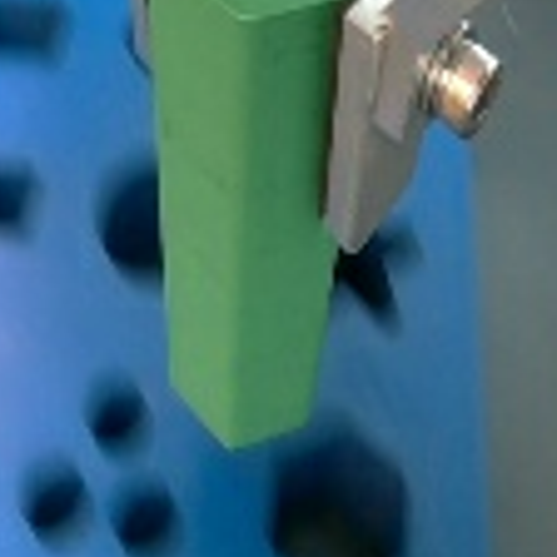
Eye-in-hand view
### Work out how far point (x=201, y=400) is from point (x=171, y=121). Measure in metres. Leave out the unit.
0.061

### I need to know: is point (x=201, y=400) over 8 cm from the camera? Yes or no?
Yes

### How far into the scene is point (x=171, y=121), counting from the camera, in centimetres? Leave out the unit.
13.7

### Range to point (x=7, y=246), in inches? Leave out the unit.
10.3

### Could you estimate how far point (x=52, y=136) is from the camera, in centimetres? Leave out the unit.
28.4

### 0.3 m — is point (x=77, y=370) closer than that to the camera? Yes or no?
Yes

